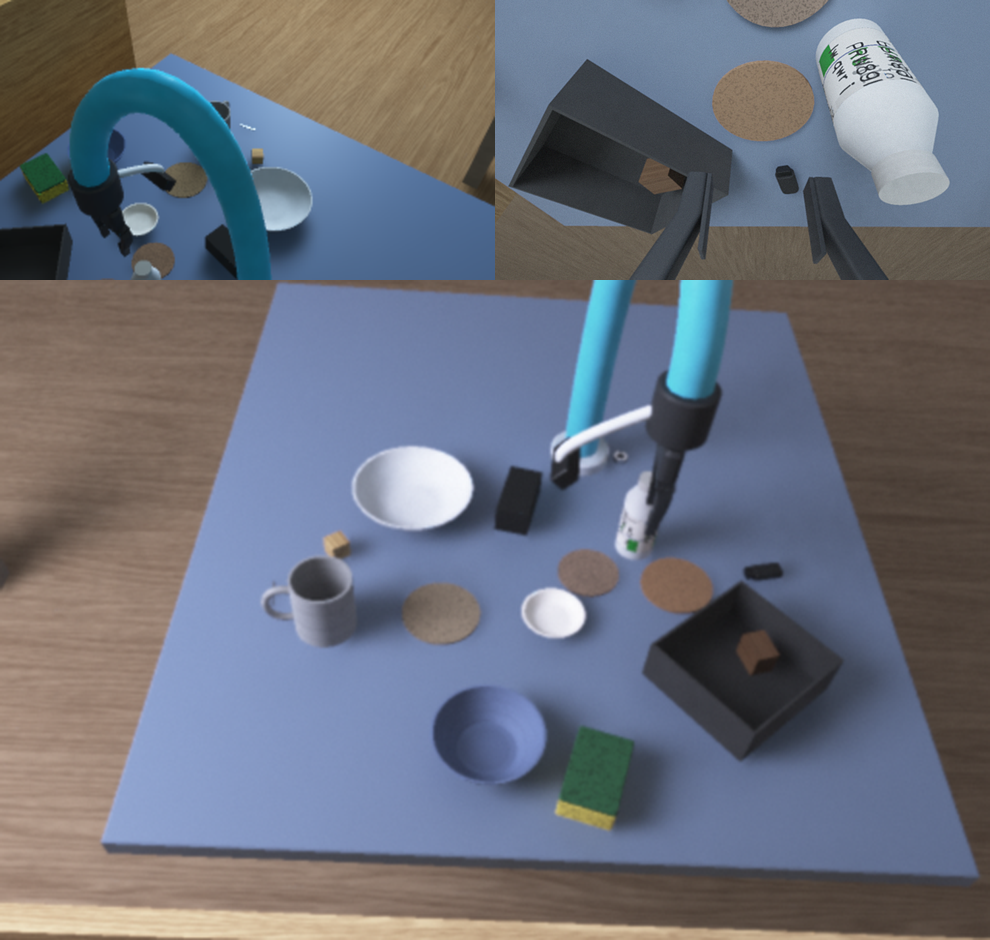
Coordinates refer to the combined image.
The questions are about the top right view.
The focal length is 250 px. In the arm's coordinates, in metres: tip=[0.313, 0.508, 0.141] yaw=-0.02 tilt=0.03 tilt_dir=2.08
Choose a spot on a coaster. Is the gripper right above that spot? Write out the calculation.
Coaster: at (763, 101)
Where the gripper would land: (759, 48)
Error right in the picture ~ 0.008 m
Error up in the picture ~ -0.052 m
Picture right, in the arm's axes = (cos(yaw), sin(yaw)) = (cos(-0.02), sin(-0.02)) = (1.000, -0.020)
Picture up, in the arm's axes = (-sin(yaw), cos(yaw)) = (0.020, 1.000)
Move = error right * picture right + error up * picture up = 0.008 * (1.000, -0.020) + (-0.052) * (0.020, 1.000) = (0.007, -0.052) m
Goal = tip + move = (0.313, 0.508) + (0.007, -0.052) = (0.320, 0.456) m
Length of the move = sqrt(0.007**2 + (-0.052)**2) = 0.052 m
Lined up (within 0.02 m)? 0.052 >= 0.02, so no
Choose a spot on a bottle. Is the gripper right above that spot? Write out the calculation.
Bottle: at (881, 112)
Where the gripper would land: (759, 48)
Error right in the picture ~ 0.061 m
Error up in the picture ~ 0.021 m, ignoring height (the point only appears below the landing spot because of the viewpoint)
Picture right, in the arm's axes = (cos(yaw), sin(yaw)) = (cos(-0.02), sin(-0.02)) = (1.000, -0.020)
Picture up, in the arm's axes = (-sin(yaw), cos(yaw)) = (0.020, 1.000)
Move = error right * picture right + error up * picture up = 0.061 * (1.000, -0.020) + 0.021 * (0.020, 1.000) = (0.061, 0.020) m
Goal = tip + move = (0.313, 0.508) + (0.061, 0.020) = (0.374, 0.528) m
Length of the move = sqrt(0.061**2 + 0.020**2) = 0.064 m
Lined up (within 0.02 m)? 0.064 >= 0.02, so no
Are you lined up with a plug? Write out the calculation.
Plug: at (787, 180)
Where the gripper would land: (759, 48)
Error right in the picture ~ 0.050 m
Error up in the picture ~ -0.170 m
Picture right, in the arm's axes = (cos(yaw), sin(yaw)) = (cos(-0.02), sin(-0.02)) = (1.000, -0.020)
Picture up, in the arm's axes = (-sin(yaw), cos(yaw)) = (0.020, 1.000)
Move = error right * picture right + error up * picture up = 0.050 * (1.000, -0.020) + (-0.170) * (0.020, 1.000) = (0.047, -0.171) m
Goal = tip + move = (0.313, 0.508) + (0.047, -0.171) = (0.360, 0.337) m
Length of the move = sqrt(0.047**2 + (-0.171)**2) = 0.177 m
Lined up (within 0.02 m)? 0.177 >= 0.02, so no
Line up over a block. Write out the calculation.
Block: at (660, 178)
Where the gripper would land: (759, 48)
Error right in the picture ~ -0.103 m
Error up in the picture ~ -0.147 m
Picture right, in the arm's axes = (cos(yaw), sin(yaw)) = (cos(-0.02), sin(-0.02)) = (1.000, -0.020)
Picture up, in the arm's axes = (-sin(yaw), cos(yaw)) = (0.020, 1.000)
Move = error right * picture right + error up * picture up = -0.103 * (1.000, -0.020) + (-0.147) * (0.020, 1.000) = (-0.106, -0.145) m
Goal = tip + move = (0.313, 0.508) + (-0.106, -0.145) = (0.207, 0.363) m
Length of the move = sqrt((-0.106)**2 + (-0.145)**2) = 0.180 m
Lined up already (within 0.02 m)? 0.180 >= 0.02, so no
